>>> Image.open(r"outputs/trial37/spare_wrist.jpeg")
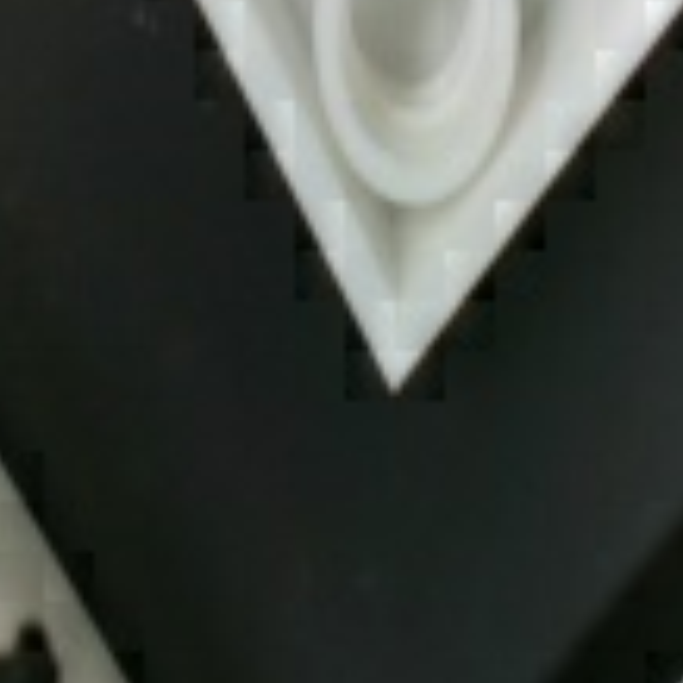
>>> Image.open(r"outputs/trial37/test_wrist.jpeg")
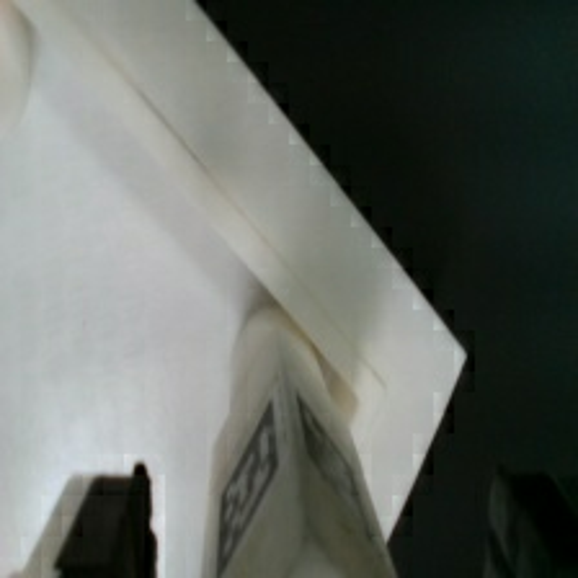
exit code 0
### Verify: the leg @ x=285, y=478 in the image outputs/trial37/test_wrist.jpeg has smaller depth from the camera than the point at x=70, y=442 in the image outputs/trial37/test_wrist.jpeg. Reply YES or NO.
YES.

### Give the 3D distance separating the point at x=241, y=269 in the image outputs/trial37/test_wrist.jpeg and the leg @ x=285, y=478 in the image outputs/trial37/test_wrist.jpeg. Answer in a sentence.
The segment joining the point at x=241, y=269 in the image outputs/trial37/test_wrist.jpeg and the leg @ x=285, y=478 in the image outputs/trial37/test_wrist.jpeg has a length of 7.5 centimetres.

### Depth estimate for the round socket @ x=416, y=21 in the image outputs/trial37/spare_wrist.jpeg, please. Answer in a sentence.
The depth of the round socket @ x=416, y=21 in the image outputs/trial37/spare_wrist.jpeg is 17.9 centimetres.

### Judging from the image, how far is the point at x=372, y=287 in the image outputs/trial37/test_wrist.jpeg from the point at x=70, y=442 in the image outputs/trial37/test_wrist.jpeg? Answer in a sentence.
The vector from the point at x=372, y=287 in the image outputs/trial37/test_wrist.jpeg to the point at x=70, y=442 in the image outputs/trial37/test_wrist.jpeg has a length of 11.1 centimetres.

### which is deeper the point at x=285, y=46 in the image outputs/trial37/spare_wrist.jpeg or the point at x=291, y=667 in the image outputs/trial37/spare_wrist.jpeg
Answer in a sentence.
Of the point at x=285, y=46 in the image outputs/trial37/spare_wrist.jpeg and the point at x=291, y=667 in the image outputs/trial37/spare_wrist.jpeg, the more distant from the viewpoint is the point at x=291, y=667 in the image outputs/trial37/spare_wrist.jpeg.

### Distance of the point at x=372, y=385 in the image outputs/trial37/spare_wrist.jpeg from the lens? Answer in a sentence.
As far as I can tell, the point at x=372, y=385 in the image outputs/trial37/spare_wrist.jpeg is 19.9 centimetres from the camera.

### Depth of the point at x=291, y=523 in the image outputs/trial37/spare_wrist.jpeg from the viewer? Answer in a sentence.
The estimated depth of the point at x=291, y=523 in the image outputs/trial37/spare_wrist.jpeg from the camera is 20.6 centimetres.

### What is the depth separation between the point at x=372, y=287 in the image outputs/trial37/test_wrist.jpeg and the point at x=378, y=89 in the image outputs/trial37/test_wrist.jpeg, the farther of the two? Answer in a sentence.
With the point at x=372, y=287 in the image outputs/trial37/test_wrist.jpeg set to zero depth, the point at x=378, y=89 in the image outputs/trial37/test_wrist.jpeg sits at 2.0 centimetres.

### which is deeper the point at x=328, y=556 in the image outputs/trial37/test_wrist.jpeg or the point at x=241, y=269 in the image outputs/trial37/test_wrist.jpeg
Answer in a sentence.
Between the point at x=328, y=556 in the image outputs/trial37/test_wrist.jpeg and the point at x=241, y=269 in the image outputs/trial37/test_wrist.jpeg, the object deeper in the scene is the point at x=241, y=269 in the image outputs/trial37/test_wrist.jpeg.

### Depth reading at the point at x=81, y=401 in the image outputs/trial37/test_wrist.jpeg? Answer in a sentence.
The point at x=81, y=401 in the image outputs/trial37/test_wrist.jpeg has a depth from the camera of 14.5 centimetres.

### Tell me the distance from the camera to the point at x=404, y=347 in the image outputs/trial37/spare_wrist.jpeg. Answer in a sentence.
The estimated depth of the point at x=404, y=347 in the image outputs/trial37/spare_wrist.jpeg from the camera is 16.2 centimetres.

